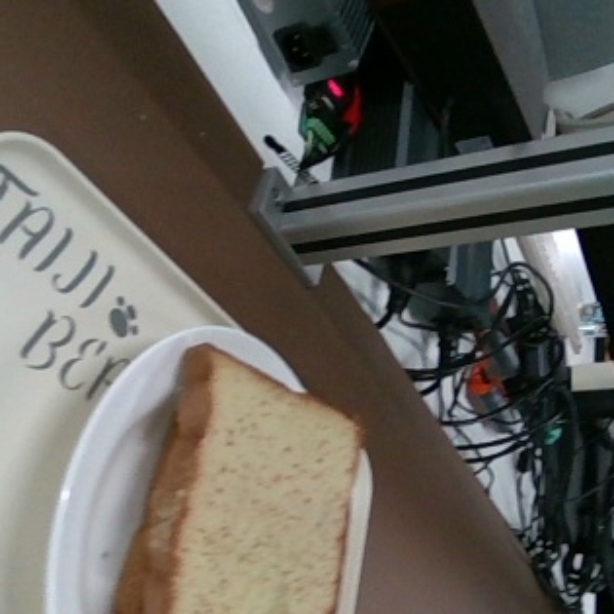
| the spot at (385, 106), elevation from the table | 0.035 metres |
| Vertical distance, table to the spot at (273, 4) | 0.016 metres |
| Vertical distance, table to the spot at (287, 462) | 0.064 metres |
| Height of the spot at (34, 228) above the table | 0.000 metres |
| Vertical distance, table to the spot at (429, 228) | 0.104 metres |
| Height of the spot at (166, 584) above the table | 0.044 metres |
